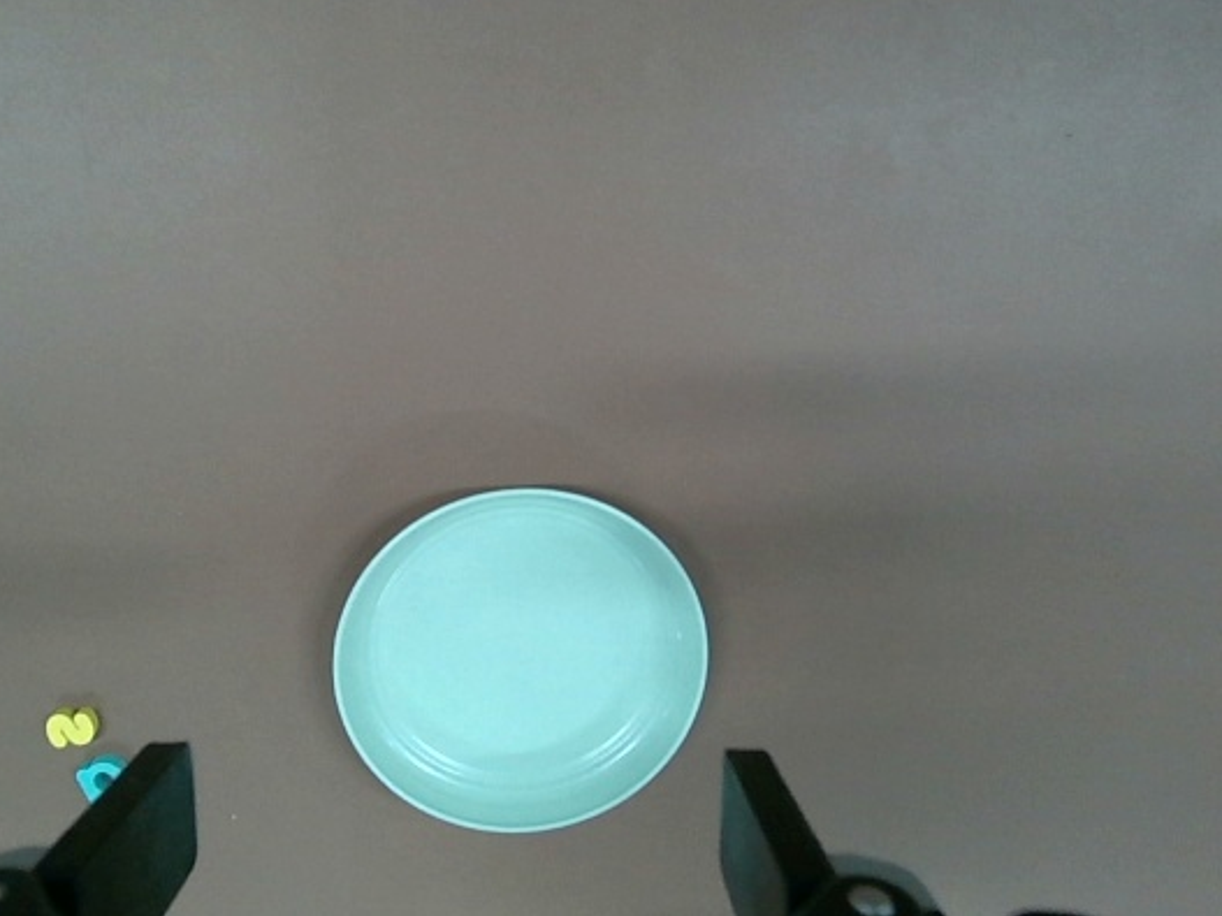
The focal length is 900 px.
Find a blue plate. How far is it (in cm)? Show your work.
Position in the image: (522, 652)
Opposite edges: (335, 660), (706, 660)
Size in the image = 706 - 335 = 371 px
Actual size ≈ 19.7 cm
Depth = focal length × actual size / size in the image = 900 × 19.7 / 371 = 47.8 cm
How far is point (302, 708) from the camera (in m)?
0.50
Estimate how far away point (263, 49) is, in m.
0.42
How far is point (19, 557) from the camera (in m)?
0.47
